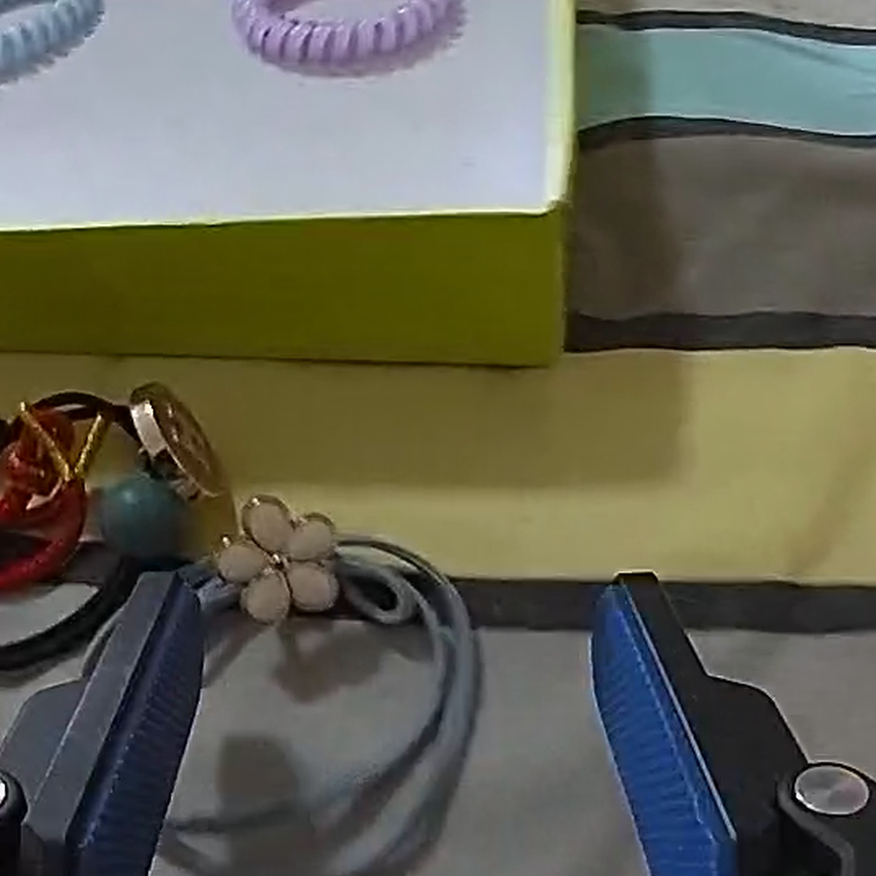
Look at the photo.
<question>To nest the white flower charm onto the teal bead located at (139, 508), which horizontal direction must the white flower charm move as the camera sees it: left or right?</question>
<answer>left</answer>
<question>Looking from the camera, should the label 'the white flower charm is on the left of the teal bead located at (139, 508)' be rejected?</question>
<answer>yes</answer>
